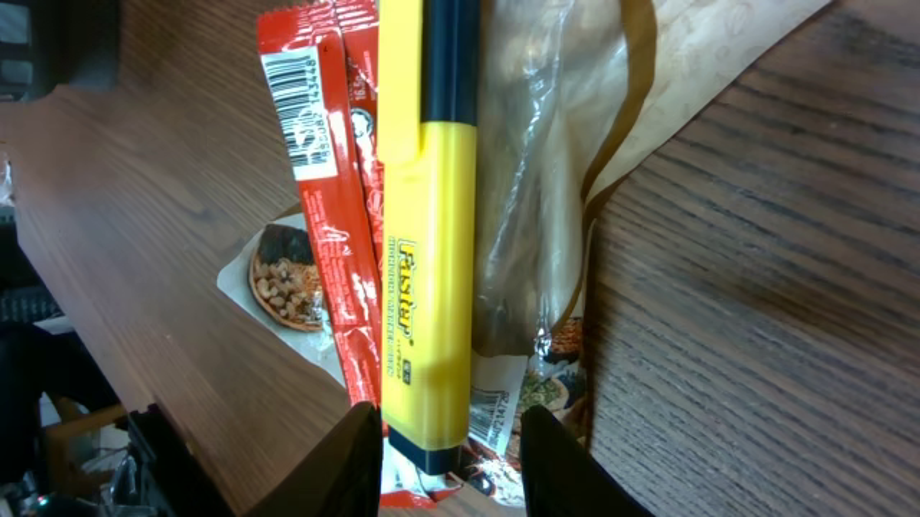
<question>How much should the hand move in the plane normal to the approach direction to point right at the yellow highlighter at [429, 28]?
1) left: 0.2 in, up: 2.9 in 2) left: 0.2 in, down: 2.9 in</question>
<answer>1) left: 0.2 in, up: 2.9 in</answer>
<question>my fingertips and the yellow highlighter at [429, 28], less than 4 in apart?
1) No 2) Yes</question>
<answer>2) Yes</answer>
